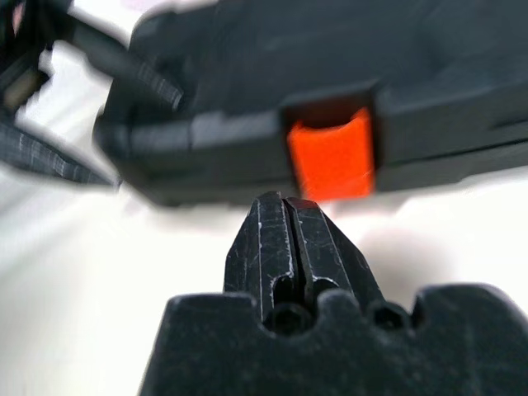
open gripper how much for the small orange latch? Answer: Roughly 1.3 inches.
